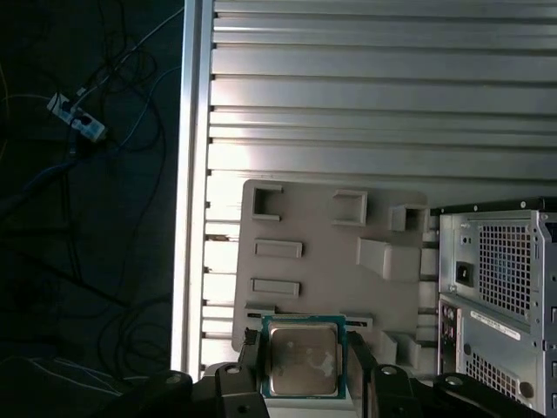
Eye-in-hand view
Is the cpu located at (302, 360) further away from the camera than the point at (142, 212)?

No

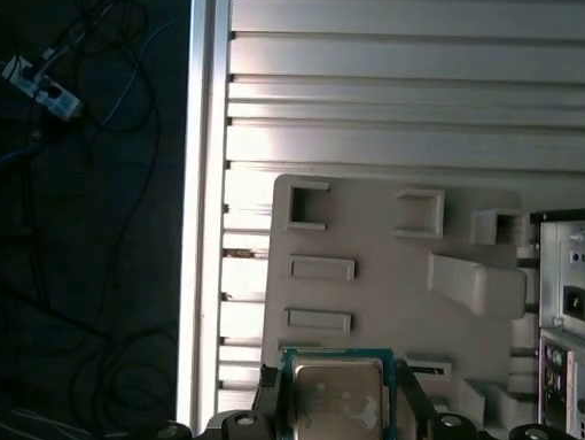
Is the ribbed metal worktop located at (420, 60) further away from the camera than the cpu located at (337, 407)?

Yes

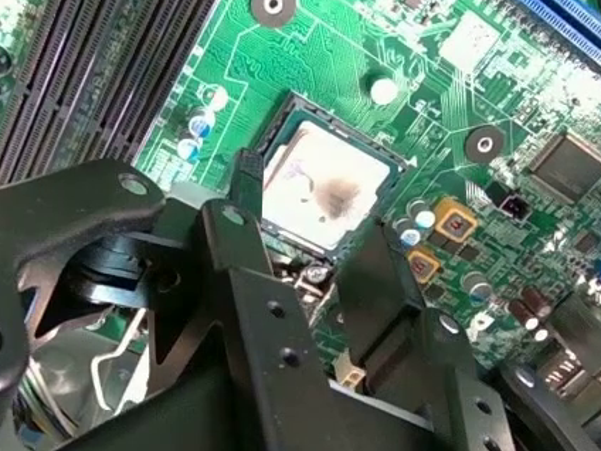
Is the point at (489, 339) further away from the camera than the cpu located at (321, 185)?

Yes

